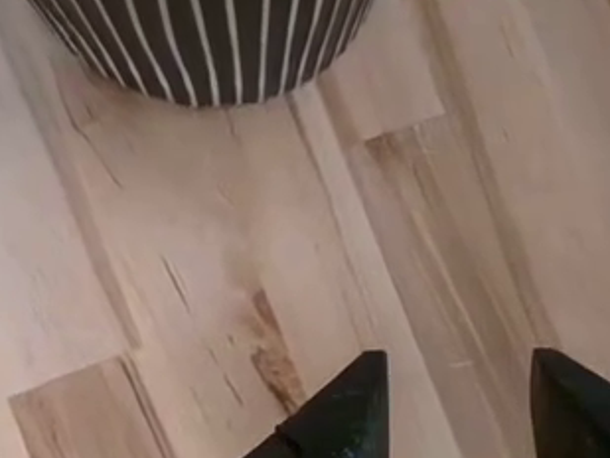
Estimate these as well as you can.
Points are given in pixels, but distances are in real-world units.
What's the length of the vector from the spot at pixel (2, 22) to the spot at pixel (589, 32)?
The real-world distance between the spot at pixel (2, 22) and the spot at pixel (589, 32) is approximately 0.221 metres.

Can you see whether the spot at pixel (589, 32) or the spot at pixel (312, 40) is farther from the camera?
Of the spot at pixel (589, 32) and the spot at pixel (312, 40), the one farther from the camera is the spot at pixel (589, 32).

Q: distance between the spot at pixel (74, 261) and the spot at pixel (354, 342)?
The distance from the spot at pixel (74, 261) to the spot at pixel (354, 342) is 0.099 metres.

